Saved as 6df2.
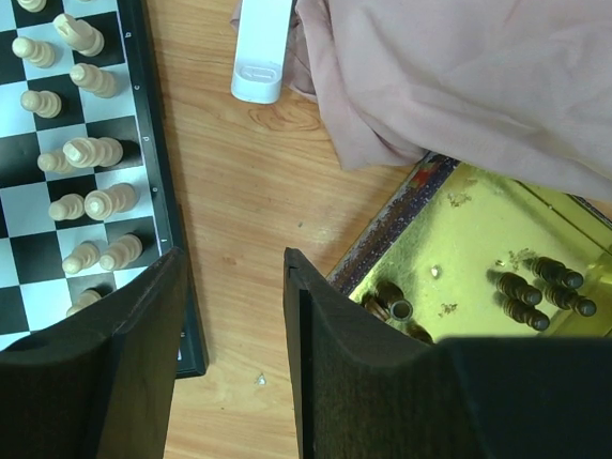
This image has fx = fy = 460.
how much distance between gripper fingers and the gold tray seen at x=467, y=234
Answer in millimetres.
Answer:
209
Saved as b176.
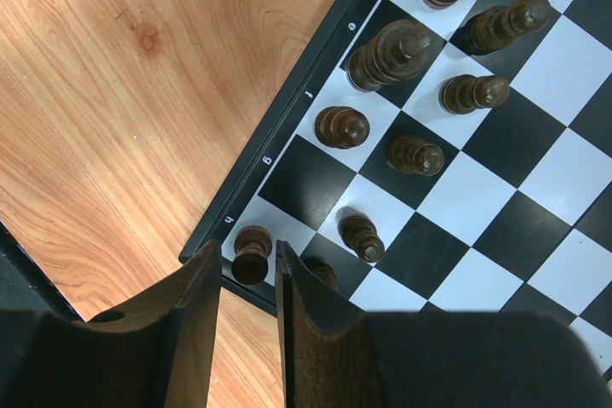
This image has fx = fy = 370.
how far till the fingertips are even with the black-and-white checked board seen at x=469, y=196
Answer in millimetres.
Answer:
24
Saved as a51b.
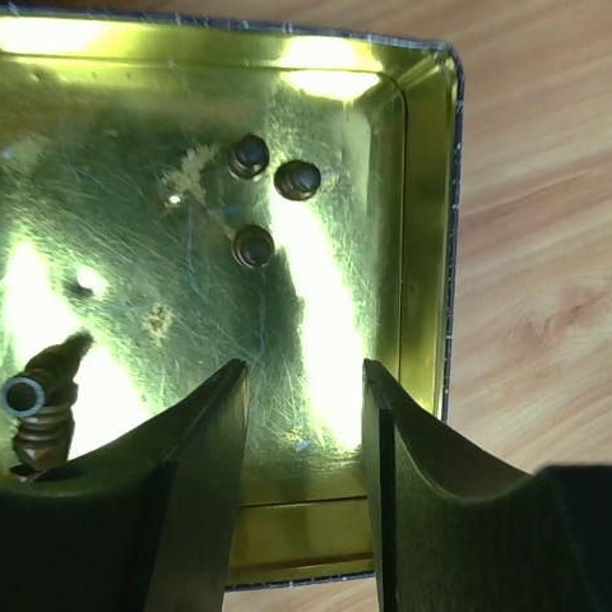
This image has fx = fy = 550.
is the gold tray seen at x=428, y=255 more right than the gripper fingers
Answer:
Yes.
